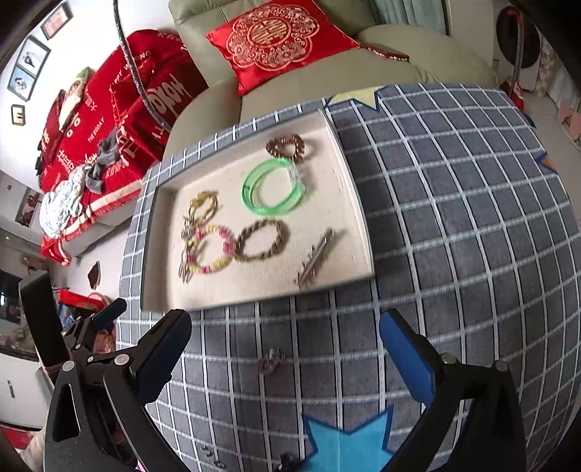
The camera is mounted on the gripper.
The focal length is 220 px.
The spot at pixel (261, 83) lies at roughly 54.3 centimeters from the camera.
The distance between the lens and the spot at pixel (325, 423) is 16.1 centimeters.
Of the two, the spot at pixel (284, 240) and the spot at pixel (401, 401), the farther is the spot at pixel (284, 240).
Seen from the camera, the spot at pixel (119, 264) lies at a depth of 135.4 centimeters.
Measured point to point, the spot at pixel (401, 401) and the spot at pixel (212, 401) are 20.5 centimeters apart.
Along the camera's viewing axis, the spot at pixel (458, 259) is 15.9 centimeters out.
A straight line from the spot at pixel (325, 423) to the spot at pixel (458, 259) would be 19.5 centimeters long.
